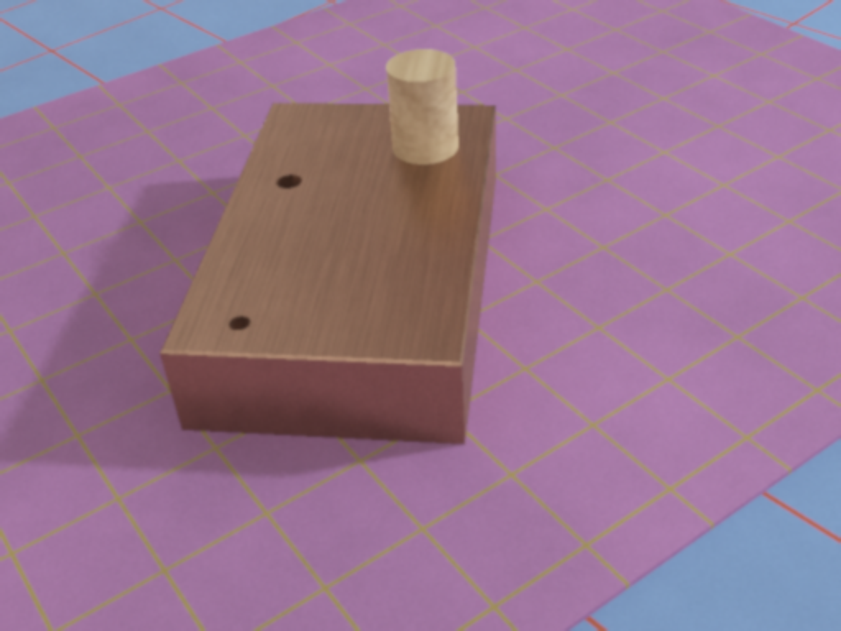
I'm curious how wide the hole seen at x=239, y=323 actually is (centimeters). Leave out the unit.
0.5

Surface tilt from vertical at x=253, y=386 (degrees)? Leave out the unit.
0

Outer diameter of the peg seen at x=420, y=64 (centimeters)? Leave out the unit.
1.7

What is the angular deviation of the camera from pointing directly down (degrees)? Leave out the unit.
50

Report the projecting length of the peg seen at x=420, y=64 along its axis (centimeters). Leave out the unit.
2.3

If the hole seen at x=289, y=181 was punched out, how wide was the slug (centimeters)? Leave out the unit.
0.6

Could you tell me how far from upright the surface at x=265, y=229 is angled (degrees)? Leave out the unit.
90

